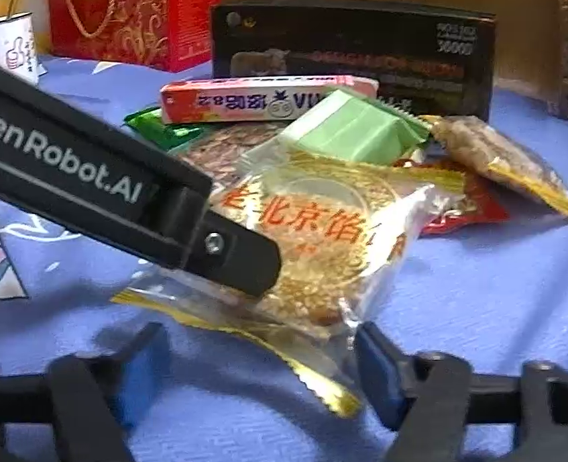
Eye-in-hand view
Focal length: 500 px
Query: what depth is the point at <172, 125> at
Round it.
Result: Roughly 0.30 metres from the viewpoint.
Query: what is distance of the point at <530, 396> to the camera
Round it.
Result: That's 0.08 metres.
Query: Along the viewing direction, how far away is the point at <452, 341>? Round it.
Result: 0.16 metres, roughly.
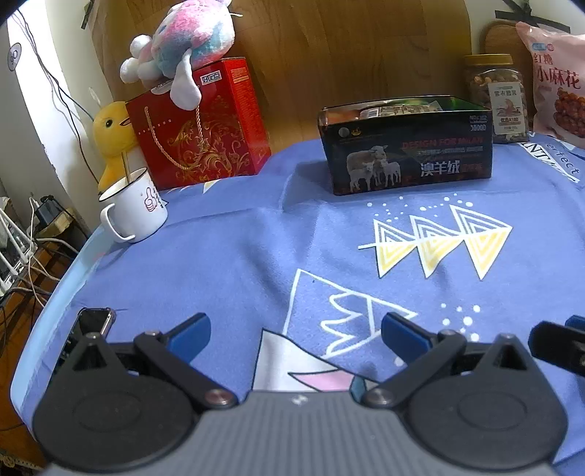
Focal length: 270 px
Query: what depth is the point at <362, 334> at
Round it.
Result: Roughly 0.17 metres from the viewpoint.
Query: what is distance of the point at <476, 248> to the camera
Round it.
Result: That's 0.19 metres.
Query: Along the viewing direction, how far away is the point at <113, 67>? Round it.
Result: 0.40 metres, roughly.
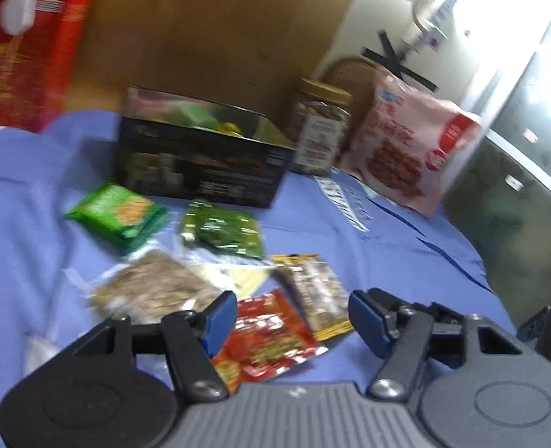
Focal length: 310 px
Query: what depth is the point at <511, 13> at
Round it.
Result: Roughly 0.44 metres from the viewpoint.
Query: what is distance of the point at <114, 301> to the camera
Round it.
Result: That's 0.19 metres.
Query: Along the viewing direction, how far away is the point at <135, 305>? Round it.
Result: 0.20 metres, roughly.
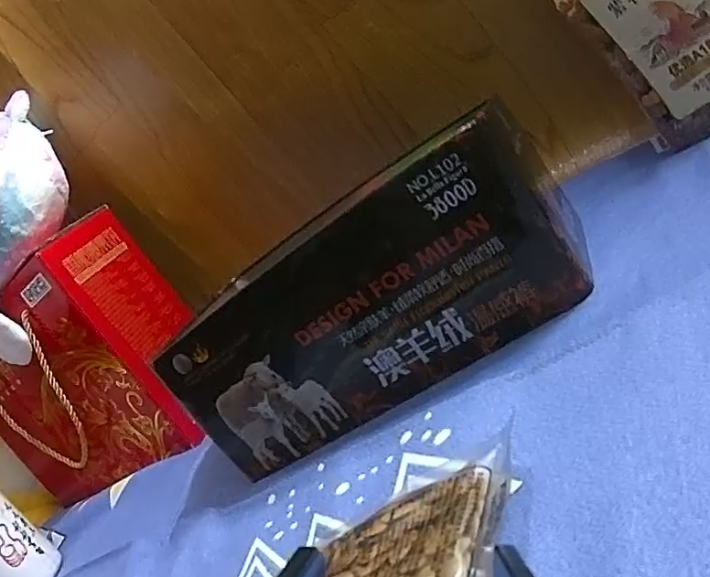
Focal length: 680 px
Query: what depth is the point at <283, 415> at
Round it.
Result: Roughly 0.32 metres from the viewpoint.
Query: what is distance of the point at <291, 55> to the camera
Round it.
Result: That's 0.48 metres.
Query: Along the viewing direction, how far away is the point at <457, 266>? Round it.
Result: 0.27 metres, roughly.
